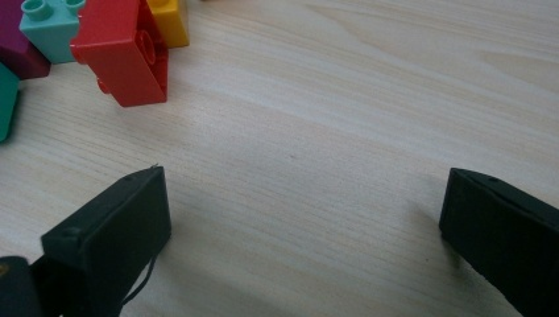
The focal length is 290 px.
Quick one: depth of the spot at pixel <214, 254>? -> The spot at pixel <214, 254> sits about 9.4 cm away.
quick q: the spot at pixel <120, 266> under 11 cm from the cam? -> Yes
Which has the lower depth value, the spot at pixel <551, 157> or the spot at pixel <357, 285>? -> The spot at pixel <357, 285>, by the look of it.
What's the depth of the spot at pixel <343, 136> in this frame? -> Roughly 11.4 cm from the viewpoint.
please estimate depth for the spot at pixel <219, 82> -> About 12.7 cm.
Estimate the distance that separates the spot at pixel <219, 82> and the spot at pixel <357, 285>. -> Roughly 9.7 cm.
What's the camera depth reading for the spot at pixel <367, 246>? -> The depth is 9.4 cm.
